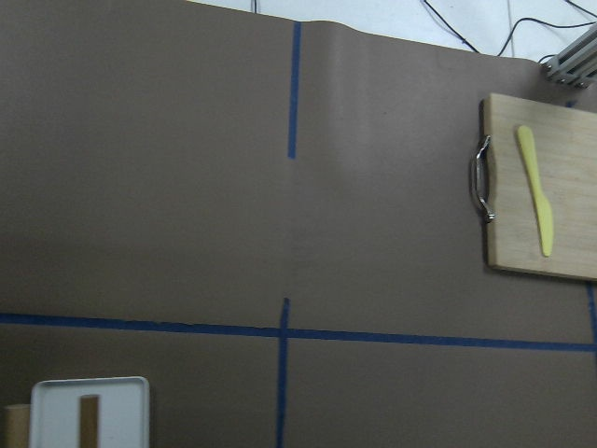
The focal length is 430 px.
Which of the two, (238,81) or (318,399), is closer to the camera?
(318,399)

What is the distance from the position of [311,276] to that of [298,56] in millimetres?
284

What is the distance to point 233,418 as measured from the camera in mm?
450

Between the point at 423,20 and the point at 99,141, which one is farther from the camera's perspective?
the point at 423,20

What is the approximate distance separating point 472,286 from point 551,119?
0.264 metres

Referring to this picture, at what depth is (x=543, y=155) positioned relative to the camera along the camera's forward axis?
0.576m

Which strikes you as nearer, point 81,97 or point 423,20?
point 81,97

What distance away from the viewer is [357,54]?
0.576m

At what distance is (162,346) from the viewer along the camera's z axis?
45.2 centimetres

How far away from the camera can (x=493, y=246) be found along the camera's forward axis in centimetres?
53.5

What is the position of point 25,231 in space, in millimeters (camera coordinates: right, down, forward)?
(-286, 5, 453)

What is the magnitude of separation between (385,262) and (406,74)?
0.852 feet

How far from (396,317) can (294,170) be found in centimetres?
21.2

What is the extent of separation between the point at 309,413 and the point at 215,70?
16.29 inches

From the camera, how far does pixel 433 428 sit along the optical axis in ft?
1.588

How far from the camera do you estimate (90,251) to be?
18.14 inches

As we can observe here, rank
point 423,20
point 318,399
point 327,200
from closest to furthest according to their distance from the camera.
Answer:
point 318,399
point 327,200
point 423,20

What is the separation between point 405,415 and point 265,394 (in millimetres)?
159

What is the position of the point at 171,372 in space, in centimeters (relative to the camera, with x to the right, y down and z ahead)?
(-13.2, 15.1, 44.8)

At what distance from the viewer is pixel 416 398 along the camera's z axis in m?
0.489

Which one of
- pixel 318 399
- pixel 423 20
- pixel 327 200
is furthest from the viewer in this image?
pixel 423 20

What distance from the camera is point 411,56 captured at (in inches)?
23.30

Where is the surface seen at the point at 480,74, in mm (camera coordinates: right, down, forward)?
(255, -213, 607)
